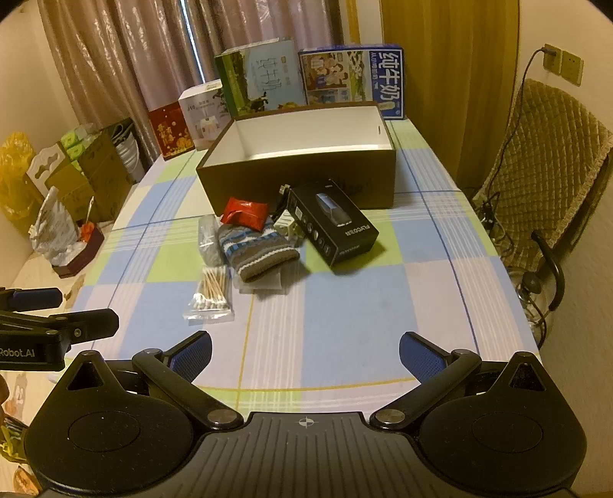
Nearer to camera: the black product box seen at 326,215, or the brown box seen at 343,144?
The black product box

Hey, how wide's the red packet seen at 245,213?
Around 39 mm

